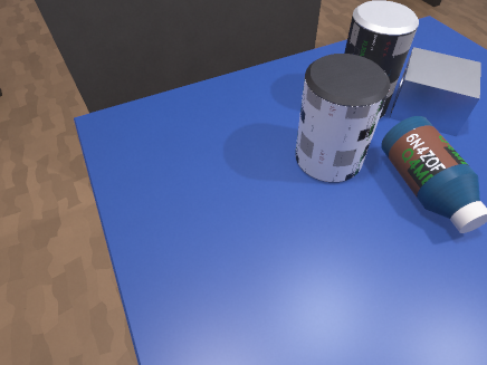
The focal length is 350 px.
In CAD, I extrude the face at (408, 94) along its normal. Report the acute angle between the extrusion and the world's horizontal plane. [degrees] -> 0 degrees
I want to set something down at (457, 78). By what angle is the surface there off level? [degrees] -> 0 degrees
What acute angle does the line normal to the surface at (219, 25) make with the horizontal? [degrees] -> 0 degrees
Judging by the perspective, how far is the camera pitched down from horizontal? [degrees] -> 53 degrees
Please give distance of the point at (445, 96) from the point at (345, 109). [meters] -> 0.167 m
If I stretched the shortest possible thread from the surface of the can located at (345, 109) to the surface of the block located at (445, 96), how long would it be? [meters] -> 0.071 m
